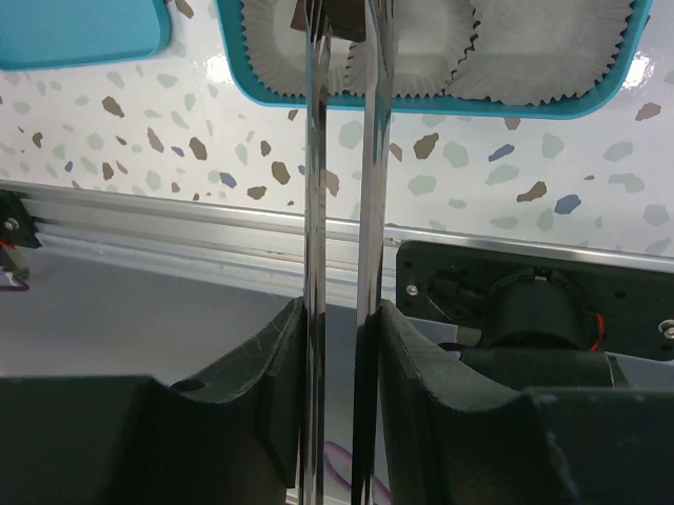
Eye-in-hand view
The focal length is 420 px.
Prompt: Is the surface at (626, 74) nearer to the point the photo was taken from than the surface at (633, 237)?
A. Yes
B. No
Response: A

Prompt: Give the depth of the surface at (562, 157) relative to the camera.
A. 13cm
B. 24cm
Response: B

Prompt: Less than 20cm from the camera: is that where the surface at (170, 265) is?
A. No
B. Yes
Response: A

